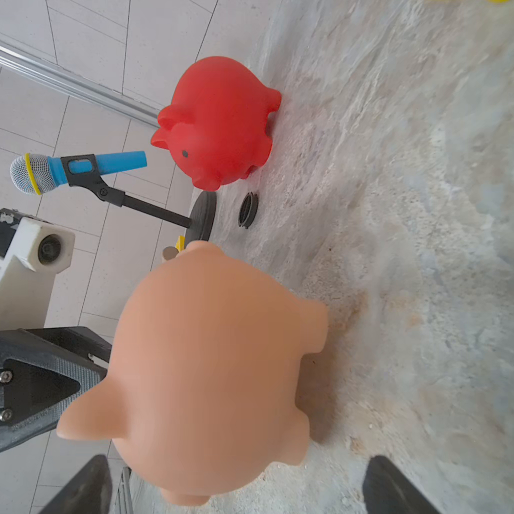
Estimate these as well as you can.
I need to line up with the red piggy bank at (x=213, y=136). How far sideways?
A) 0.025 m right
B) 0.025 m left
=> B
In the wrist-mounted camera's picture, how far above or below the tool's aim does the red piggy bank at (x=213, y=136) appear?
A) 0.056 m up
B) 0.056 m down
=> A
How far ahead, along the approach direction, is the red piggy bank at (x=213, y=136) from the gripper fingers?
A) 0.286 m
B) 1.331 m
C) 0.617 m
D) 0.133 m
=> A
